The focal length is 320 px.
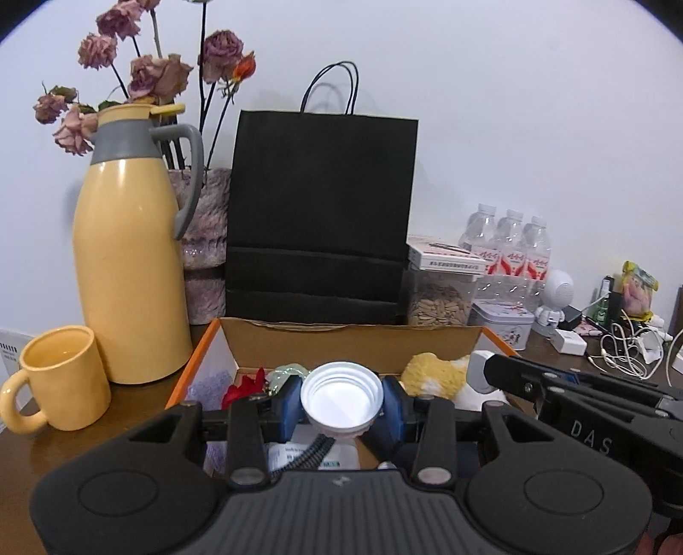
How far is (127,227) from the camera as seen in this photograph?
25.8cm

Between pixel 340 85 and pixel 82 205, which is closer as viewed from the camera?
pixel 82 205

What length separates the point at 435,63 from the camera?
42.4cm

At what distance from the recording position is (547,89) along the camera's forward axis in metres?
0.430

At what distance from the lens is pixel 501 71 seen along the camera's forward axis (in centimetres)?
42.4

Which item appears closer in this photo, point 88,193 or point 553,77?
point 88,193

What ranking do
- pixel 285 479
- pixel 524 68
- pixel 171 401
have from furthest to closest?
pixel 524 68 > pixel 171 401 > pixel 285 479

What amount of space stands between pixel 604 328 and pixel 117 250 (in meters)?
0.904

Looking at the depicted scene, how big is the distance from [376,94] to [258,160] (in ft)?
0.798

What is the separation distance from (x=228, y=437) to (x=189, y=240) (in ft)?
1.310

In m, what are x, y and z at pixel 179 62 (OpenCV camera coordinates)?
(-0.195, -0.293, 0.255)

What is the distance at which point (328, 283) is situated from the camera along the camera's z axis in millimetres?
452

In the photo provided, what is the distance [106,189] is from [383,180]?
13.33 inches

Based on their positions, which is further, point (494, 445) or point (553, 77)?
point (553, 77)

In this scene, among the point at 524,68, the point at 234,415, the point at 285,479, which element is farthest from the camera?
the point at 524,68

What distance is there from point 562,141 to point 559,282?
0.303 m

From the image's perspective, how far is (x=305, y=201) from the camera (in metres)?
0.415

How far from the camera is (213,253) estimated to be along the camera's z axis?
42.9 centimetres

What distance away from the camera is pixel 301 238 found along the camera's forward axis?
431 mm

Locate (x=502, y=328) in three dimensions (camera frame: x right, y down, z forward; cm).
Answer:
(25.6, 3.2, 46.1)

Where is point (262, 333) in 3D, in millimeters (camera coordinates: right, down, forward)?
(-89, 28, 347)

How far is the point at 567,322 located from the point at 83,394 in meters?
0.806

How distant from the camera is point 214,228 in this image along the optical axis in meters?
0.421
